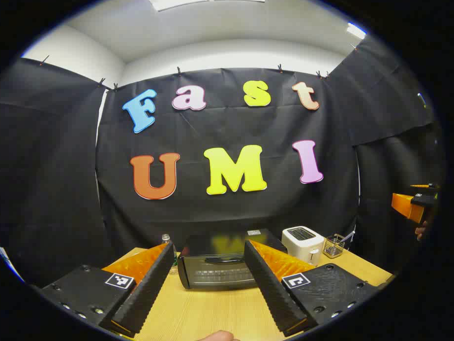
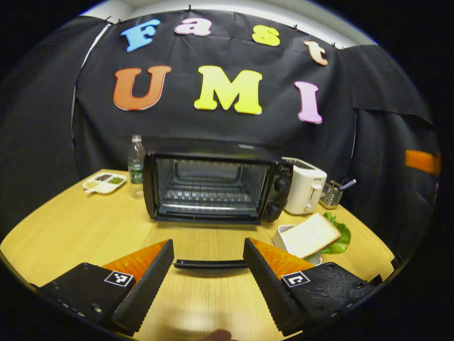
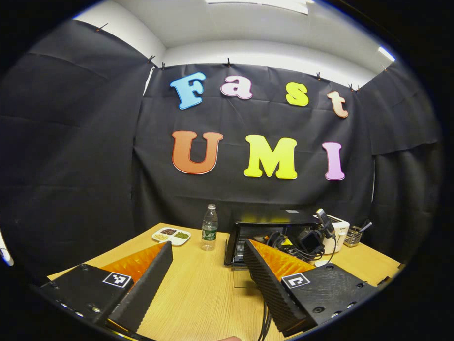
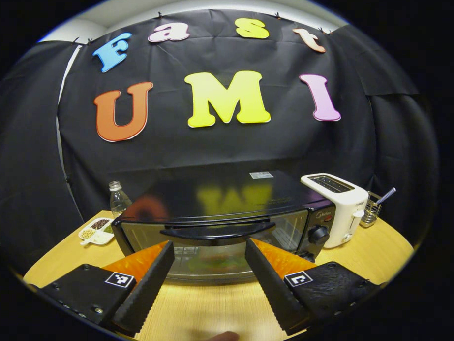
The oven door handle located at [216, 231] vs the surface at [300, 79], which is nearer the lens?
The oven door handle located at [216, 231]
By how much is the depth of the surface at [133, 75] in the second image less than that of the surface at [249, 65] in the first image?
45.8 cm
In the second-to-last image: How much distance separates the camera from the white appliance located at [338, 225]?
Around 46.9 cm
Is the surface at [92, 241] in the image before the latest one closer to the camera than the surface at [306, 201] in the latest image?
No
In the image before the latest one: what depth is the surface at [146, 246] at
Around 49.7 cm
